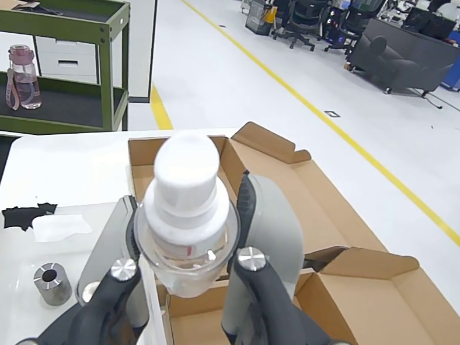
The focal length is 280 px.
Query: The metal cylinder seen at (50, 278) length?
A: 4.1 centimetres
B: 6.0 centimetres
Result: B: 6.0 centimetres
